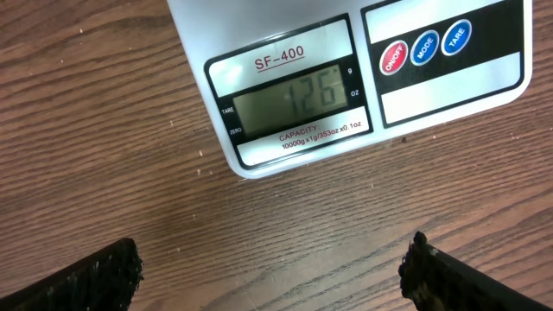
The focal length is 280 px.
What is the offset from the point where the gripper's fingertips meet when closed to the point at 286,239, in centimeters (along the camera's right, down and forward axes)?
(0.6, 1.6, 7.2)

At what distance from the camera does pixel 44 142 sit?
15.7 centimetres

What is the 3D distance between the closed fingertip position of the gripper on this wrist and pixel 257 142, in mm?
61

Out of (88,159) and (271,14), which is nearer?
(271,14)

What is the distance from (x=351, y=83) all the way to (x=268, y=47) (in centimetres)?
4.2

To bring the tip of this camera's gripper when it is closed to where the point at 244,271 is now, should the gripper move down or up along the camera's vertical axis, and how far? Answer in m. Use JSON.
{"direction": "down", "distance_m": 0.037}

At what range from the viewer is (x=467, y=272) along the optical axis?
0.07m

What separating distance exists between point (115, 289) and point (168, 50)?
115mm

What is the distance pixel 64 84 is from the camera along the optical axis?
151 mm

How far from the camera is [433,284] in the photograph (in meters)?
0.08

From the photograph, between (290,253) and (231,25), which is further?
(290,253)

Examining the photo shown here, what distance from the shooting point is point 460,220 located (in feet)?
0.54

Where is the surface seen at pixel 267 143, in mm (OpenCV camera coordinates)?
(-5, -6, 140)

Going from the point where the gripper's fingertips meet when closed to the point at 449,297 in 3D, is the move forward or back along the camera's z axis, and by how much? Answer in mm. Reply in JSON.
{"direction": "back", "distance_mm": 20}

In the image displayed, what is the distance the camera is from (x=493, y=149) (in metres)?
0.15

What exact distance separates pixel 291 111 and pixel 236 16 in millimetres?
48

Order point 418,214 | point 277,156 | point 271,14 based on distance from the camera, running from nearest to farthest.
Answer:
point 271,14 < point 277,156 < point 418,214

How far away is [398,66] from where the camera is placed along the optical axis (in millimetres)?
129

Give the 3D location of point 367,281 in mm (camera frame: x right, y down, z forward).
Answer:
(55, 77, 172)

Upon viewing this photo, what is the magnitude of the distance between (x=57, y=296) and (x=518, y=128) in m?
0.21

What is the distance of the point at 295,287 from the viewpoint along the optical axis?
174 mm

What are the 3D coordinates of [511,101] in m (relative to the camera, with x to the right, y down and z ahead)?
(0.125, -0.030, 0.149)

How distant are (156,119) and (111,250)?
0.09 meters

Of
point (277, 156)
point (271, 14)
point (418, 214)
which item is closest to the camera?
point (271, 14)

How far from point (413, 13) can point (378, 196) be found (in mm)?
95

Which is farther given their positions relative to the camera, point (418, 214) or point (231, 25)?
point (418, 214)

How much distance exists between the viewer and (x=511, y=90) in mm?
133
